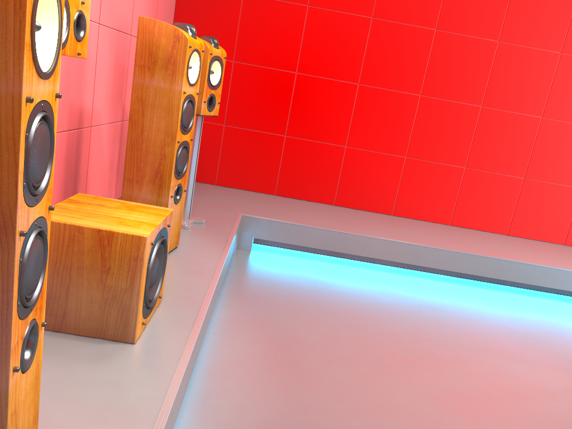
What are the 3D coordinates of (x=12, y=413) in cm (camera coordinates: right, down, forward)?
(-49, 36, 88)

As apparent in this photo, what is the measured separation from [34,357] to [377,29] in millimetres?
3525

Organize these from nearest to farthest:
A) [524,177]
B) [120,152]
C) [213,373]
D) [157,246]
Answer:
[157,246] → [213,373] → [120,152] → [524,177]

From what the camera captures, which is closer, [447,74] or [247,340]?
[247,340]

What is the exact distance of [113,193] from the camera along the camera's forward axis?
10.0ft

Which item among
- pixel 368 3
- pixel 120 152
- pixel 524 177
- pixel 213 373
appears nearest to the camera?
pixel 213 373

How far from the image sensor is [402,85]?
3914 millimetres

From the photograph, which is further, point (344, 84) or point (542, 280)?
point (344, 84)

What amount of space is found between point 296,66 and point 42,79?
3.24 meters

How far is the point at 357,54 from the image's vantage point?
3859mm

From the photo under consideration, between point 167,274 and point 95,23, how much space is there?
125 cm

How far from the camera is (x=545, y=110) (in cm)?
396

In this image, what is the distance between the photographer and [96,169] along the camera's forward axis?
106 inches

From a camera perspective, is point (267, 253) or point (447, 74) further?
point (447, 74)

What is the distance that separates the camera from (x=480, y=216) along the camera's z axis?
4168 mm

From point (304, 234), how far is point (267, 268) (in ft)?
1.28

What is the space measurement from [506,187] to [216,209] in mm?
2427

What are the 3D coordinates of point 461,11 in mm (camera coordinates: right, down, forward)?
(1341, -1550, 3781)

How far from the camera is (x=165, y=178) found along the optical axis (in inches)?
87.1

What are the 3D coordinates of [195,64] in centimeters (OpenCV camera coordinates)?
(-41, -68, 223)

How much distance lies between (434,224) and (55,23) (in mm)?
3686

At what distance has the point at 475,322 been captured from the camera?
2879 millimetres

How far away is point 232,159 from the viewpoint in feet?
13.3
